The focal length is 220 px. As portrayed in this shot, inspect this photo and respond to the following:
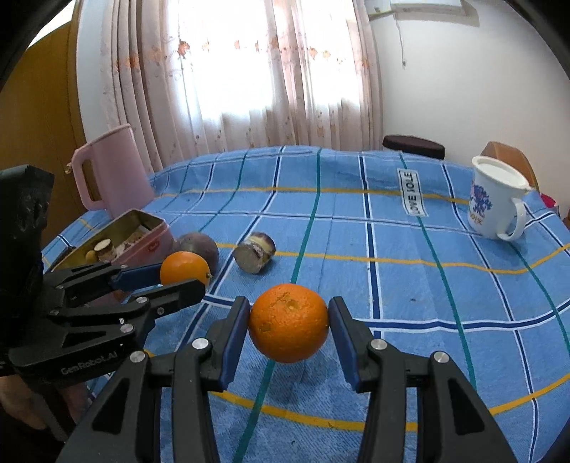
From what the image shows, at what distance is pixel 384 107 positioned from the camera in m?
1.904

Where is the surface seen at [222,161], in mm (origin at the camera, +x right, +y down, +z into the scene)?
(-139, -181, 434)

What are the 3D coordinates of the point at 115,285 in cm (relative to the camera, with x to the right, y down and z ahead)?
(-13.1, 3.1, 12.6)

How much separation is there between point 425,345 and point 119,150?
607 mm

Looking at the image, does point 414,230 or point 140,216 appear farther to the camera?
point 140,216

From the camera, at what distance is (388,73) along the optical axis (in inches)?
64.17

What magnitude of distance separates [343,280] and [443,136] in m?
2.383

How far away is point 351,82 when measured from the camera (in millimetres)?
1535

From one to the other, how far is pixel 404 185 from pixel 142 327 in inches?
14.42

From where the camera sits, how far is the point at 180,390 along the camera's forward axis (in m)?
0.049

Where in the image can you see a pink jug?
(112, 169)

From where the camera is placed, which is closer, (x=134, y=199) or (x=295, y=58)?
(x=134, y=199)

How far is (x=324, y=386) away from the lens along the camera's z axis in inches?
4.79

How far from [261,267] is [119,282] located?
13.4 cm

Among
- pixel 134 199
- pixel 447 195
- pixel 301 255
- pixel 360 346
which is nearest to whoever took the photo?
pixel 360 346

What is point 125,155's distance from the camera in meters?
0.369

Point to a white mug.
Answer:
(493, 199)

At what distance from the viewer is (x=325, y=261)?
222 mm

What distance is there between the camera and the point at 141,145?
785mm
